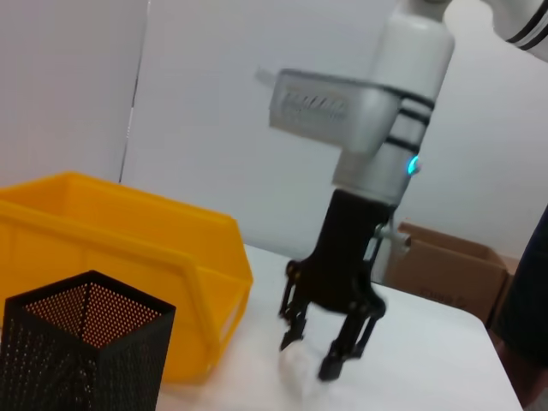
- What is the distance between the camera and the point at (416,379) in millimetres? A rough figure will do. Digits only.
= 551
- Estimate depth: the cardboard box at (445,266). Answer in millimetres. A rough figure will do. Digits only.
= 2570
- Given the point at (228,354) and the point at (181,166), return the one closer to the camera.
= point at (228,354)
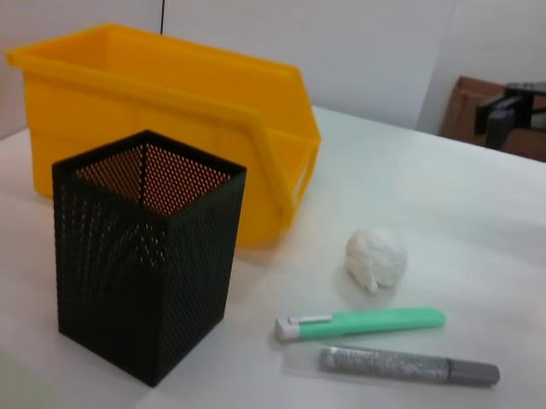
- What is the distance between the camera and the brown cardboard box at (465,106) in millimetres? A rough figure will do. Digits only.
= 2495
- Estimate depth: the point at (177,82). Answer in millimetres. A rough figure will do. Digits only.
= 479
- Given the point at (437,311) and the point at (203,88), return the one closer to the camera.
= point at (437,311)
